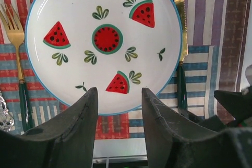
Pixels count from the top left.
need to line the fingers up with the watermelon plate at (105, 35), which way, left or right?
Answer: left
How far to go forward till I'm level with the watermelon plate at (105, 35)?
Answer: 0.129 meters
